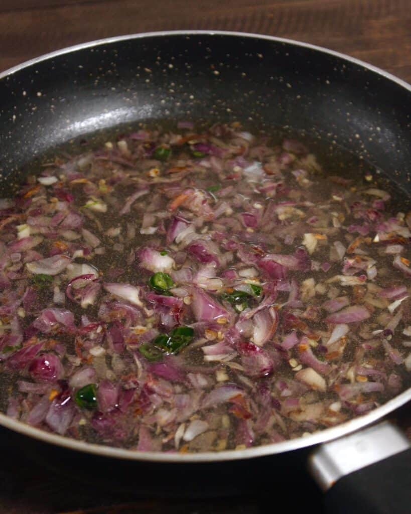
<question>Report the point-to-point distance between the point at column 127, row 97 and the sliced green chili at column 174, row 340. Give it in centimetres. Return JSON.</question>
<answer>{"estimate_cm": 21.3}</answer>
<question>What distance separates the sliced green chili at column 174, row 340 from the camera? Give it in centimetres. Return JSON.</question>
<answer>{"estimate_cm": 48.7}</answer>
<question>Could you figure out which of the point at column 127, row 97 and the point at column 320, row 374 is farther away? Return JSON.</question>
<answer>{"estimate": "point at column 127, row 97"}</answer>
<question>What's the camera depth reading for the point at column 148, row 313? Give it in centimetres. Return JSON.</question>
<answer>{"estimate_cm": 50.2}</answer>
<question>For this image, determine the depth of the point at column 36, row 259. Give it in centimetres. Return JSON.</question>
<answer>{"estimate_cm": 53.3}</answer>
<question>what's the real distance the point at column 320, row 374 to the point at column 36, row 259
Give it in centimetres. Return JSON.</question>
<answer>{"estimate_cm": 17.5}</answer>
